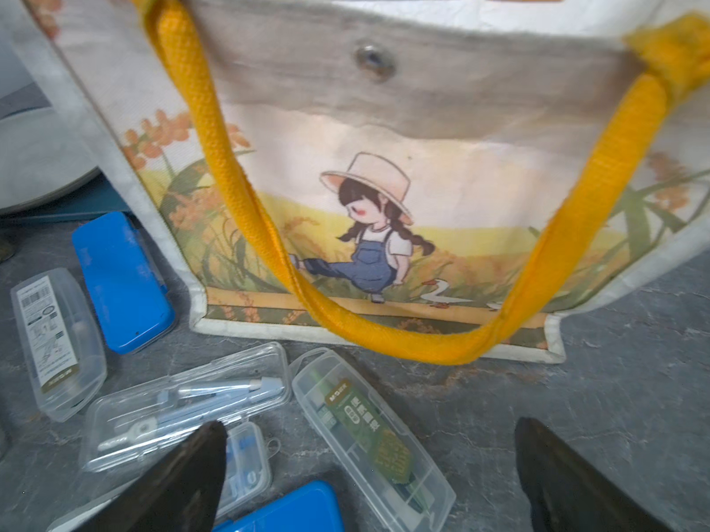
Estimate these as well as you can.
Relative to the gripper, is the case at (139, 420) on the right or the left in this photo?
Left
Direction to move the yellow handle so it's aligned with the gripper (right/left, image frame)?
Left
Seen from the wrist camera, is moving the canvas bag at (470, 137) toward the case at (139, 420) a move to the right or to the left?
Left
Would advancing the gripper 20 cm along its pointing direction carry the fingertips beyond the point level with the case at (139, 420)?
Yep
